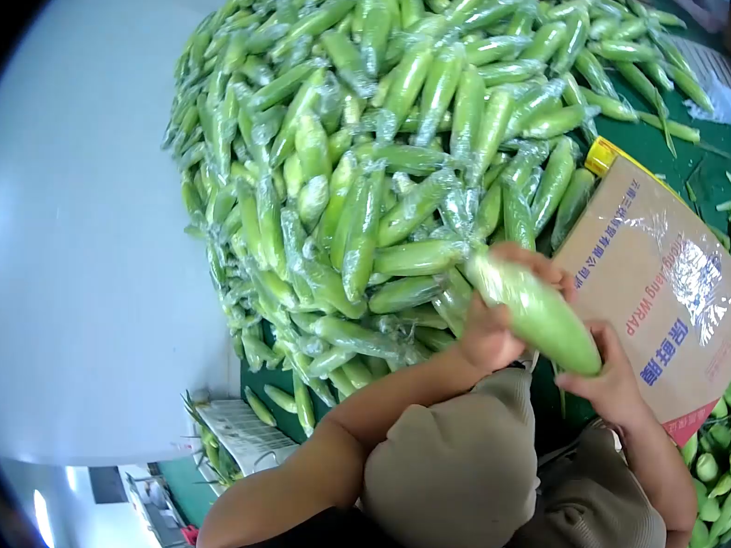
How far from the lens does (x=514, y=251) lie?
22.8cm

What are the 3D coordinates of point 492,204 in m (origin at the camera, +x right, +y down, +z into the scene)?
(0.249, -0.139, 0.515)

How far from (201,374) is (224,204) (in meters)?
1.055

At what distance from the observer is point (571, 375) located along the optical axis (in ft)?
0.757

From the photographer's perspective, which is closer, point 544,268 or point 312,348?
point 544,268

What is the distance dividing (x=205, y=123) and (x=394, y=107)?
2.072 ft

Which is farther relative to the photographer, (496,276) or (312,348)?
(312,348)

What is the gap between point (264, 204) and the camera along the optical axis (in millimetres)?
574

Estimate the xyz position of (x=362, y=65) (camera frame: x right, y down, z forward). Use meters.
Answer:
(-0.016, -0.386, 0.427)

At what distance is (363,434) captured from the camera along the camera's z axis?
0.311 meters

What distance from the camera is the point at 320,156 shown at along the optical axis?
1.617 feet

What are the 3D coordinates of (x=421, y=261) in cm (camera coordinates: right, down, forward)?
(9.0, -2.0, 45.6)

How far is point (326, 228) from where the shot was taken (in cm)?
57.2

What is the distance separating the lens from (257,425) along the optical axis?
0.957 m

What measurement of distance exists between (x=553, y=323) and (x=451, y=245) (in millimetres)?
210

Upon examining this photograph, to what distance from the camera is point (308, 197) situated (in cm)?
49.3

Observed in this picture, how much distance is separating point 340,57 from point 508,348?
0.551m

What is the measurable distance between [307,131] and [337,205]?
156 mm

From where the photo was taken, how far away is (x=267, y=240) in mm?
608

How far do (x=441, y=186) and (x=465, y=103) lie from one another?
0.177 meters
